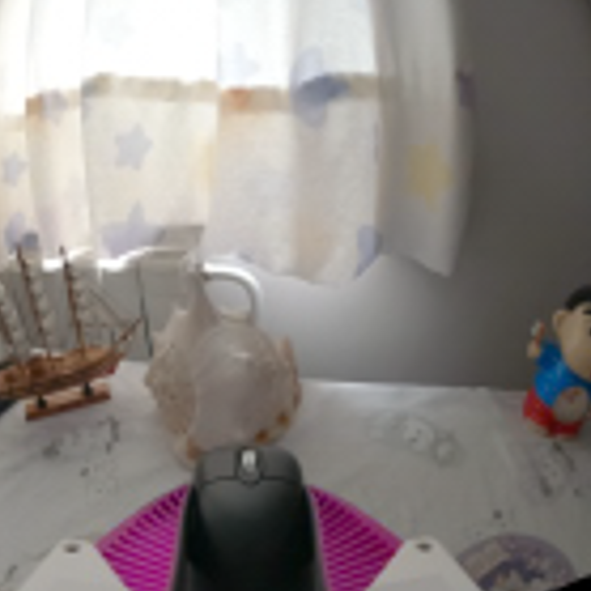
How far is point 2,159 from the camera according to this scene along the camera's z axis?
579 millimetres

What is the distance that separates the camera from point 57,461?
0.340 metres

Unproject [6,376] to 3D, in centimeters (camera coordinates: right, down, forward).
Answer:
(-36.6, 9.1, 36.0)

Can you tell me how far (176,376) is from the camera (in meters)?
0.382

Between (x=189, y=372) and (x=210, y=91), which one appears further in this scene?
(x=210, y=91)

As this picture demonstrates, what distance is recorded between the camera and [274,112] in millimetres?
528

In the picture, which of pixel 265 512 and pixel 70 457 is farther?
pixel 70 457

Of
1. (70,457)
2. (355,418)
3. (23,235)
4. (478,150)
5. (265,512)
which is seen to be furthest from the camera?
(23,235)

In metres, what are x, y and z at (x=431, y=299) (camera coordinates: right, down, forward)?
(0.268, 0.002, 0.699)

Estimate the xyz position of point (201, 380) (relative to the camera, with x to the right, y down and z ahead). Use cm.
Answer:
(-9.5, 8.5, 36.3)

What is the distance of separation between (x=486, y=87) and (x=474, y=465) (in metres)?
0.617

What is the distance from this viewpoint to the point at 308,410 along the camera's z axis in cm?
47.7

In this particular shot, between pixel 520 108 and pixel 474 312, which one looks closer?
pixel 520 108

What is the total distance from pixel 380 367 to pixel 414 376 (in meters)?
0.082

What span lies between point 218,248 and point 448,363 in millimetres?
528

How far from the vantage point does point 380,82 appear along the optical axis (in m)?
0.525

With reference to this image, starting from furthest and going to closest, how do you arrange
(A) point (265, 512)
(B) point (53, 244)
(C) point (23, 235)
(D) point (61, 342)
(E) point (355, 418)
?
(C) point (23, 235), (B) point (53, 244), (E) point (355, 418), (D) point (61, 342), (A) point (265, 512)

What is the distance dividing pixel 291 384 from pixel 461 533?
0.286 meters

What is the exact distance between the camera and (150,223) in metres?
0.678

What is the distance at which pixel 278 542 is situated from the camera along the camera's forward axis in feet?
0.340

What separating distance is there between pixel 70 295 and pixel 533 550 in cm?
61.8

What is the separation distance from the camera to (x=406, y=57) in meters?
0.531

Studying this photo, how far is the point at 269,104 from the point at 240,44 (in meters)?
0.115
